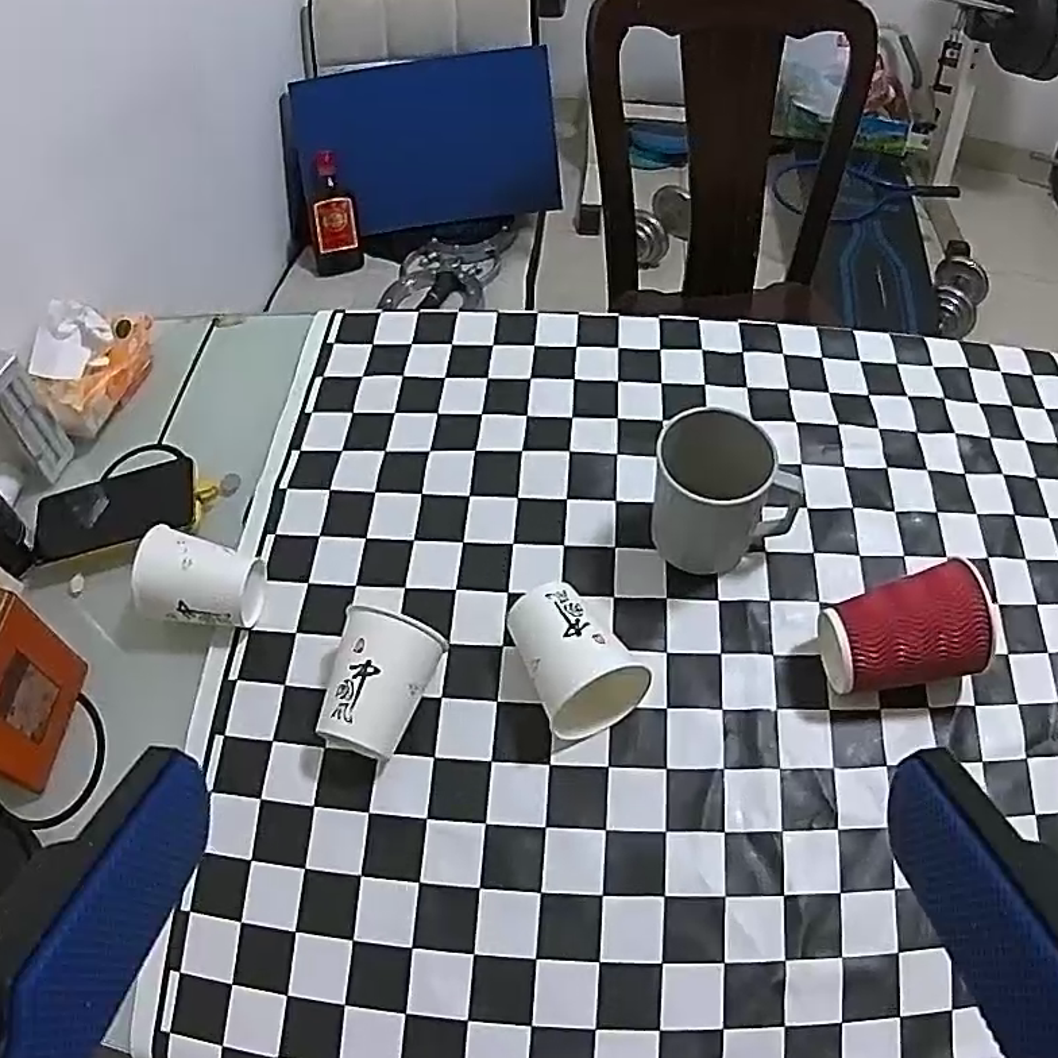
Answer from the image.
In the camera image, which one lacks the other on its left side: the grey mug or the red ribbed paper cup @ x=923, y=628? The grey mug
To crop away whatever lies beyond the grey mug, on the side opposite the red ribbed paper cup @ x=923, y=628, which edge of the image would you trim, right or left? Left
